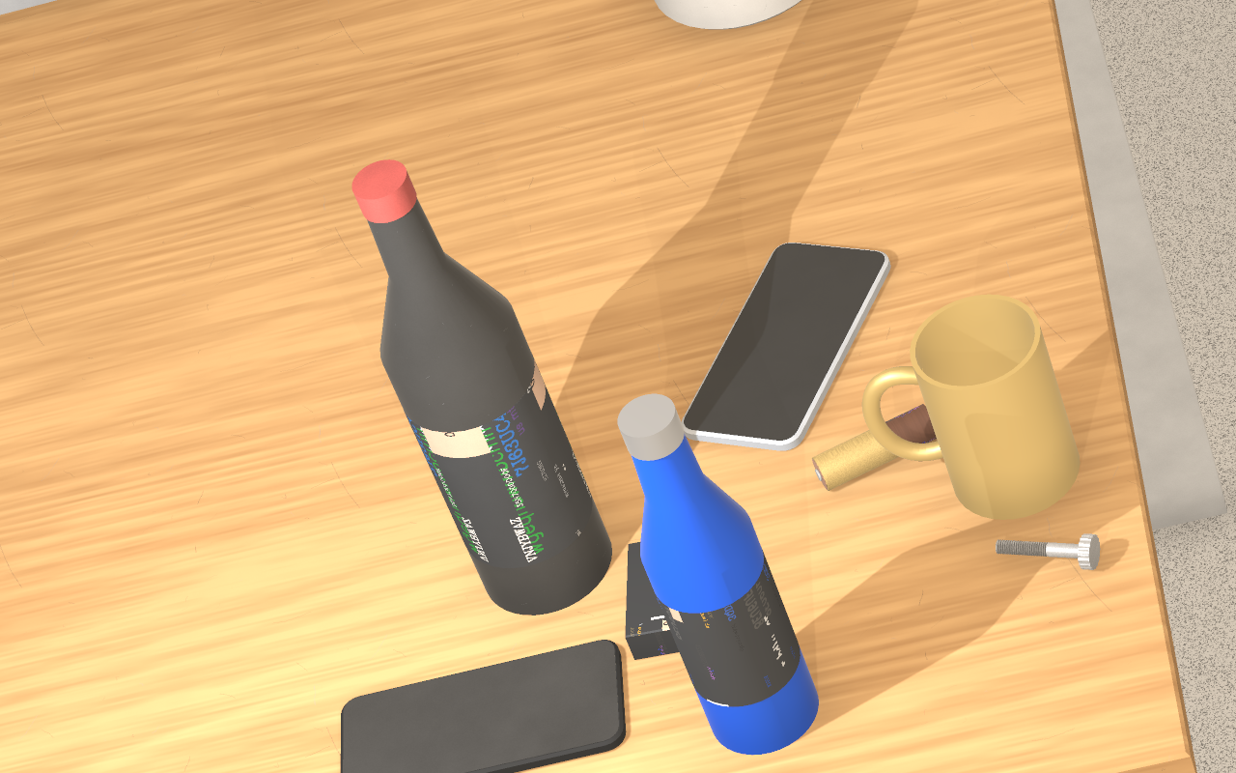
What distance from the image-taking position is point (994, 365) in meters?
2.297

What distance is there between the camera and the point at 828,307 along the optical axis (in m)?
2.432

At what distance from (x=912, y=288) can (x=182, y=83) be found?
23.40 inches

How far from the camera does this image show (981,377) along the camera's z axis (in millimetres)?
2302

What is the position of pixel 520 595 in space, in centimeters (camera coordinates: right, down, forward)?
(-5.4, 11.7, 232.6)

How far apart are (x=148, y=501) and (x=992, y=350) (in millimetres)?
536

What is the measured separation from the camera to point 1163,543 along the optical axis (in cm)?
327.8

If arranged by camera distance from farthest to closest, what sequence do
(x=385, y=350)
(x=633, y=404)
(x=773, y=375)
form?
1. (x=773, y=375)
2. (x=385, y=350)
3. (x=633, y=404)

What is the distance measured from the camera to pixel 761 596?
2150 millimetres

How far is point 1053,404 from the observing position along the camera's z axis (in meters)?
2.252

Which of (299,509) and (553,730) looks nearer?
(553,730)

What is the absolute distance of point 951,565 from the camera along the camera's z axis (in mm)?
2272

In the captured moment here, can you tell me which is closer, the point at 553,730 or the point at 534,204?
the point at 553,730

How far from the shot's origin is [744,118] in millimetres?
2588

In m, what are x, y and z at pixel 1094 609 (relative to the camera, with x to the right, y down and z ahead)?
(0.254, 0.119, 2.220)

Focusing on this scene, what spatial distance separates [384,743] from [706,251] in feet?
1.309

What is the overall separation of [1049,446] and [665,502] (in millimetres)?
262
